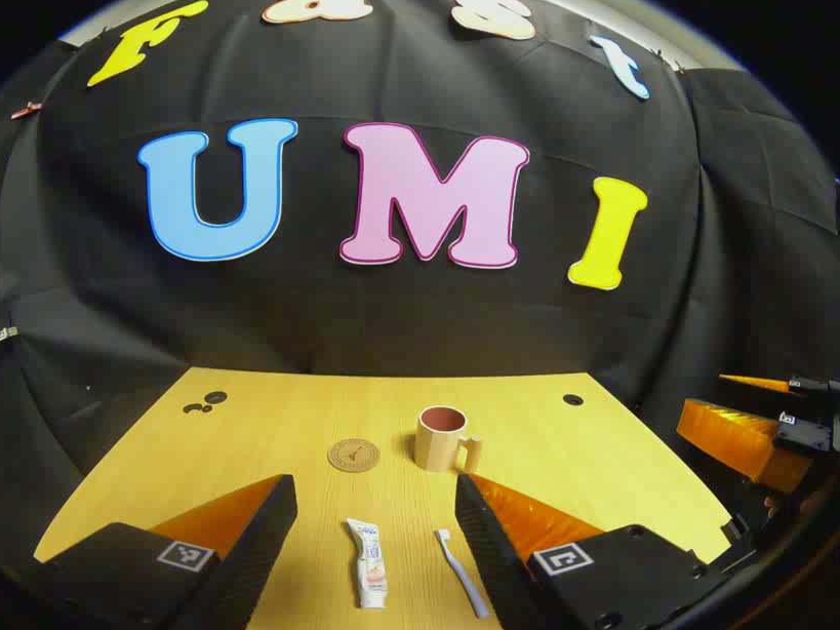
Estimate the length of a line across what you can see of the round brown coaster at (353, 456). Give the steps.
Physical span ≈ 8.9 cm
Edge pixels: (327, 455), (380, 455)
Span in pixels = 380 − 327 = 53 px
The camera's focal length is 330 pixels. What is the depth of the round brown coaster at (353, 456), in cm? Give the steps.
Distance from the camera = focal length × physical span ÷ span in pixels = 330 × 8.9 ÷ 53 = 55.4 cm
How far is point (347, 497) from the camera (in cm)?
42.8
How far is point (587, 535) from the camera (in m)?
0.07
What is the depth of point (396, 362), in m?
0.78
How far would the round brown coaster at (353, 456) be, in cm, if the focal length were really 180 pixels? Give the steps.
Distance from the camera = focal length × physical span ÷ span in pixels = 180 × 8.9 ÷ 53 = 30.2 cm
